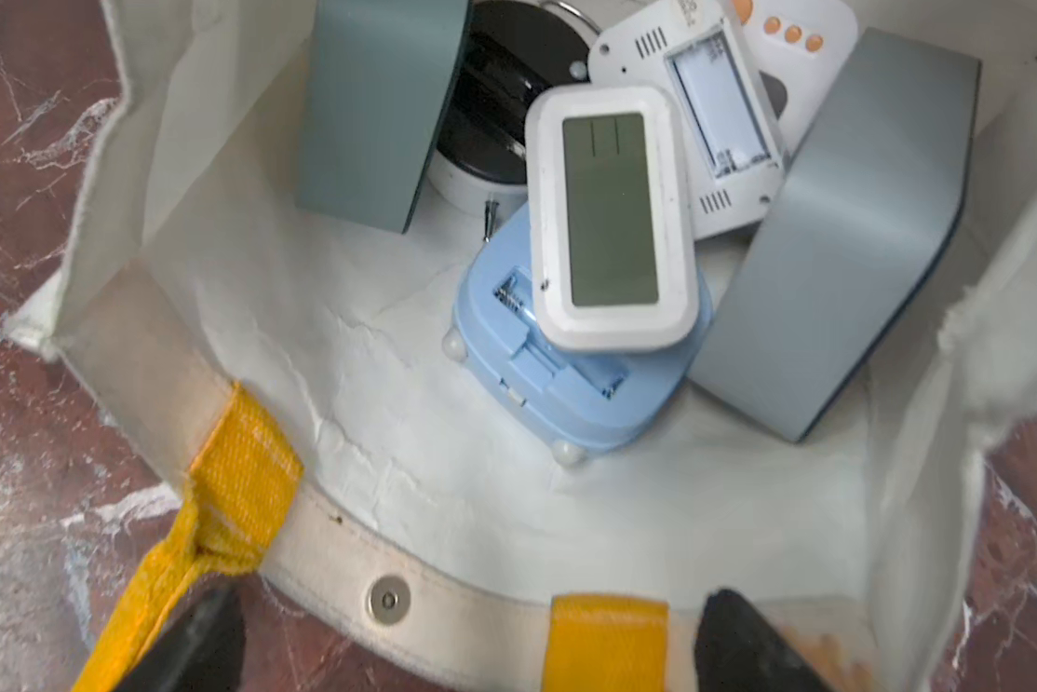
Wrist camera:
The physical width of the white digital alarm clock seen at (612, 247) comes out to 53 millimetres.
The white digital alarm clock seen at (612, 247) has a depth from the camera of 212 millimetres.
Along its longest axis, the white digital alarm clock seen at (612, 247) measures 87 millimetres.
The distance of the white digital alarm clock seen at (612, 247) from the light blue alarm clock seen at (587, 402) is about 54 millimetres.
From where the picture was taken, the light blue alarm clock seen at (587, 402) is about 225 millimetres away.
